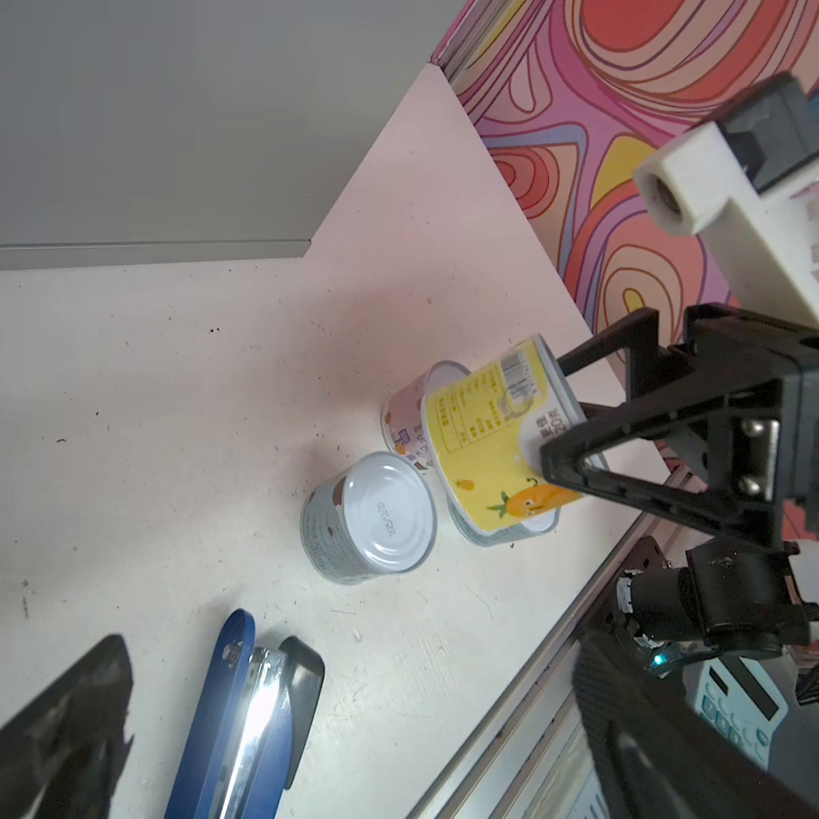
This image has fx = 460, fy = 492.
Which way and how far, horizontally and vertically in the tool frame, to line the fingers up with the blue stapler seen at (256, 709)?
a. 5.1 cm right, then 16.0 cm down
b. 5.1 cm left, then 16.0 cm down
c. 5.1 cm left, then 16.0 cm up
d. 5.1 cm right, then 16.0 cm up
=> b.
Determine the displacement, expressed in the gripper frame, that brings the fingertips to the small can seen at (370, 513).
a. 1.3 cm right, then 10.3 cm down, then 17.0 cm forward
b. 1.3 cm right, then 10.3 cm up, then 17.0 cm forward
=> a.
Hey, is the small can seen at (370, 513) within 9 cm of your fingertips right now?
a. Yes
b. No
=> b.
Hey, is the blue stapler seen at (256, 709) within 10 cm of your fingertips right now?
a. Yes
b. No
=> b.
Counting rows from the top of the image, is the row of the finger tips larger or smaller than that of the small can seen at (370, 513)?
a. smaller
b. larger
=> b.
